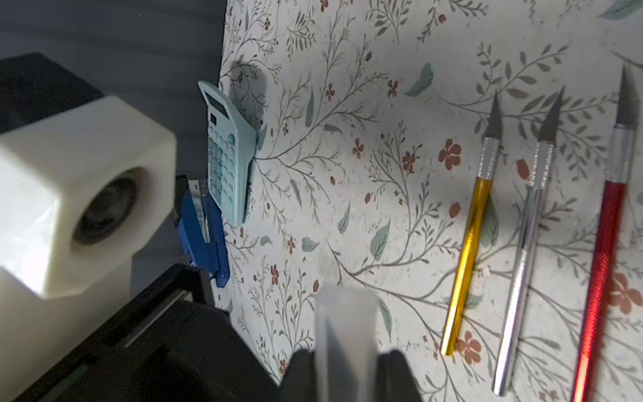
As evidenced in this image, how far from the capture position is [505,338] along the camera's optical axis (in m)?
0.21

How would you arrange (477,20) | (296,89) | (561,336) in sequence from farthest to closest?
(296,89)
(477,20)
(561,336)

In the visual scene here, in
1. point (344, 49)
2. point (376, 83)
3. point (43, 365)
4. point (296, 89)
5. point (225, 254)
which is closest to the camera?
point (43, 365)

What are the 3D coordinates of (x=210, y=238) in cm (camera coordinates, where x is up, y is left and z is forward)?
(-3.8, 13.9, 59.5)

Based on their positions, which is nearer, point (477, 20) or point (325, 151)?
point (477, 20)

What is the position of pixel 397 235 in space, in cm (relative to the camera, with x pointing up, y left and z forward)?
(-1.8, -5.0, 29.0)

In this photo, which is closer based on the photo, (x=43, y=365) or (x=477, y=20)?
(x=43, y=365)

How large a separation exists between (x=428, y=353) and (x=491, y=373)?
0.144ft

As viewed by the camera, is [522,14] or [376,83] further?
[376,83]

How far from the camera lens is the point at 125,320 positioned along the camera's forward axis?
0.502 ft

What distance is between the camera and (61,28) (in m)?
0.57

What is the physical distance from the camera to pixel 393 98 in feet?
0.95

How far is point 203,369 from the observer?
0.463 feet

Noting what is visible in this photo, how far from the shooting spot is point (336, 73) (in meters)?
0.35

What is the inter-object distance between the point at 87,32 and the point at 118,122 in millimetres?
587

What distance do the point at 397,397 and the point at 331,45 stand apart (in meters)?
0.32

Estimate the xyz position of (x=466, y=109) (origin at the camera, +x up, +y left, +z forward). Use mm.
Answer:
(48, -80, 237)

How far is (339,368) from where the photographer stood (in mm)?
88

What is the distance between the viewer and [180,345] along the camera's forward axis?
146 mm

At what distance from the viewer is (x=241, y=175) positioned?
501 mm

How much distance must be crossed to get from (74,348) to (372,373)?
99 millimetres

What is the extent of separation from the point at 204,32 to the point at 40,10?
0.657 ft

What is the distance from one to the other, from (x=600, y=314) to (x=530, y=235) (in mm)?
39
